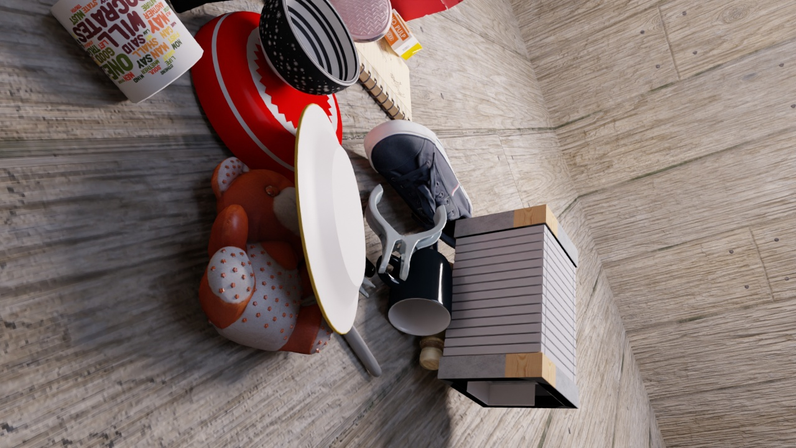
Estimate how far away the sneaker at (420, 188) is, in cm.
88.2
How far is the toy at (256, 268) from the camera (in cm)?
52.7
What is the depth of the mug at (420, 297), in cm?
77.8
